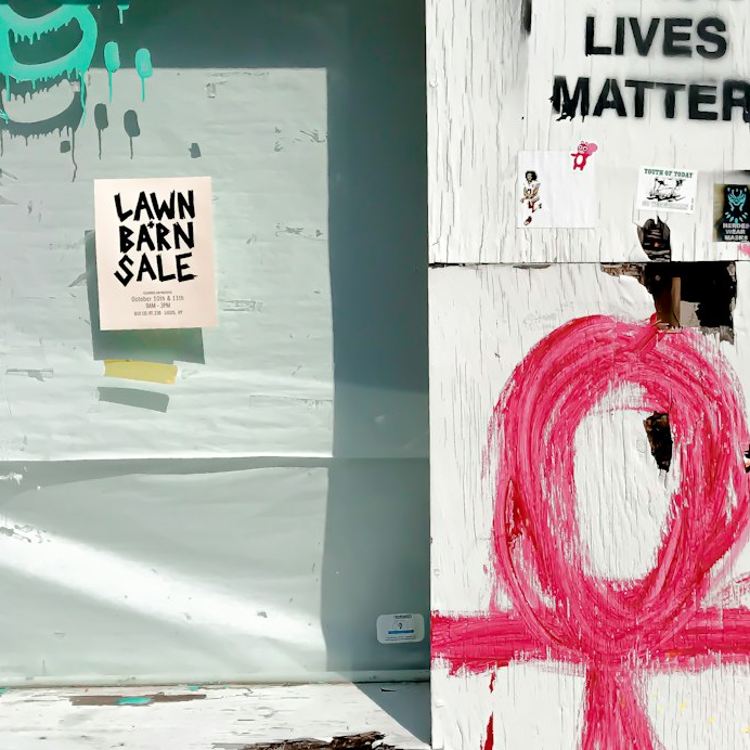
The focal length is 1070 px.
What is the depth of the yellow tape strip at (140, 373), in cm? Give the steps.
Endpoints: (104, 369), (177, 375)
Real size ≈ 18.5 cm
Size in the image = sqrt((177 - 104)^2 + (375 - 369)^2) = 73 px
Depth = focal length * real size / size in the image = 1070 * 18.5 / 73 = 271.2 cm
